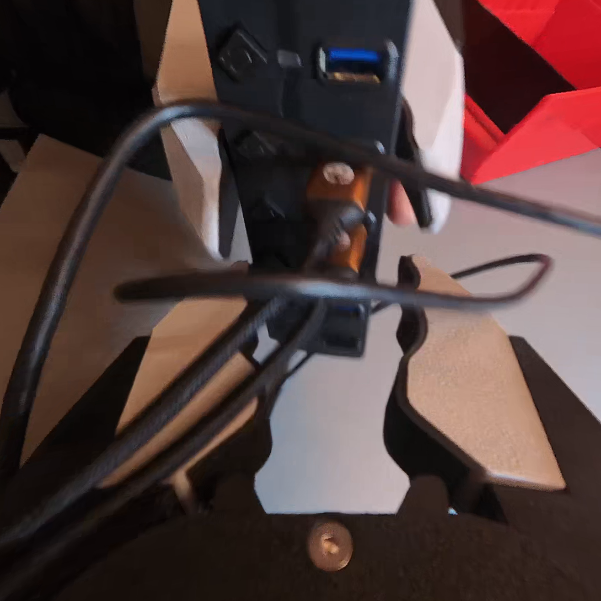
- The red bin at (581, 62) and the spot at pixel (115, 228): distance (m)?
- Estimated: 0.564 meters.
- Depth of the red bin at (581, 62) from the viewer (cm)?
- Its depth is about 42.3 centimeters.
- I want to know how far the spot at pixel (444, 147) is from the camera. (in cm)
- I'd say 10.0 centimeters.
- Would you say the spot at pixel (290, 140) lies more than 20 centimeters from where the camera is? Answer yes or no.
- no
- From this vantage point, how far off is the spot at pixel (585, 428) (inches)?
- Roughly 2.6 inches.
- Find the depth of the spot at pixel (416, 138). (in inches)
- I'd estimate 3.8 inches.
